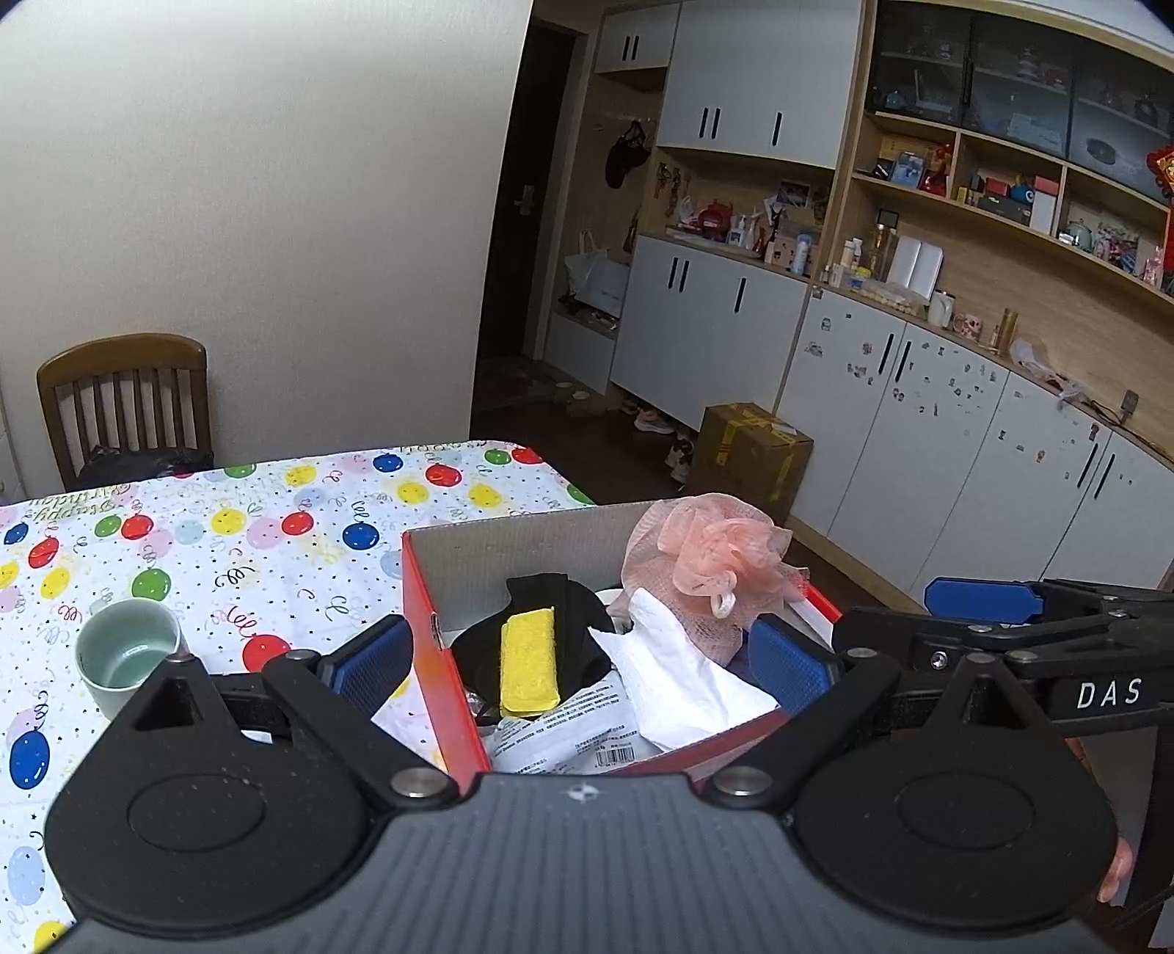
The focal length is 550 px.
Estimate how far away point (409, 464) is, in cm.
66.6
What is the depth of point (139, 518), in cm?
46.2
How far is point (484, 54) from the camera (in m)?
1.02
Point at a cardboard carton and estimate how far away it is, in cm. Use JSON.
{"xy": [749, 456], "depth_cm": 192.2}
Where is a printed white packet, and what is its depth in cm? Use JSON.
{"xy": [566, 742], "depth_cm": 29.5}
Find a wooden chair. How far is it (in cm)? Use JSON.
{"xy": [125, 404], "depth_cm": 92.6}
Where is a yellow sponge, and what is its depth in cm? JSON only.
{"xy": [527, 659], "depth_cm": 35.5}
